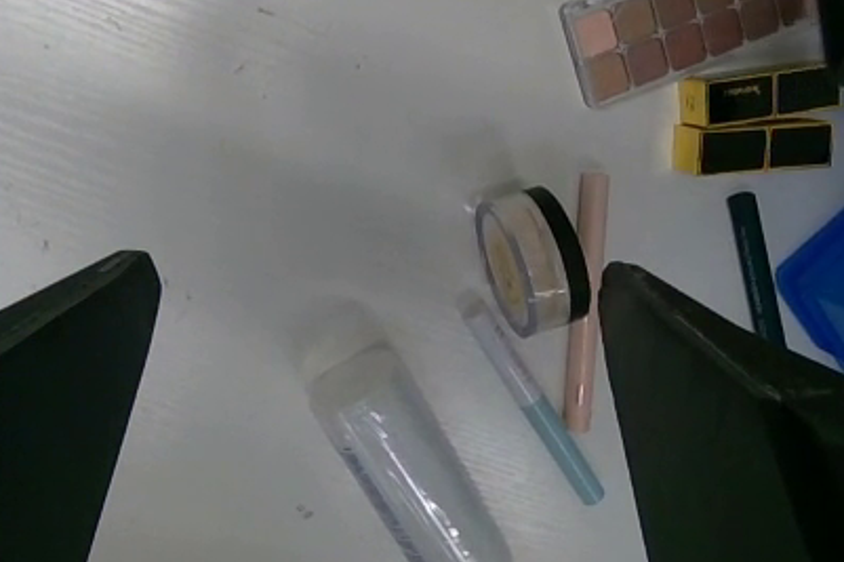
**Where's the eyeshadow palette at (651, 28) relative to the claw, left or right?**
right

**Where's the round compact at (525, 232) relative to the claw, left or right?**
right

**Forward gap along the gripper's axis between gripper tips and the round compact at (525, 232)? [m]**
0.120 m

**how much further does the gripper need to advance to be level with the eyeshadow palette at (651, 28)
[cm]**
22.0 cm

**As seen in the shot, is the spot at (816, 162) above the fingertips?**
yes

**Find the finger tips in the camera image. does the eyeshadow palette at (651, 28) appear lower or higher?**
higher

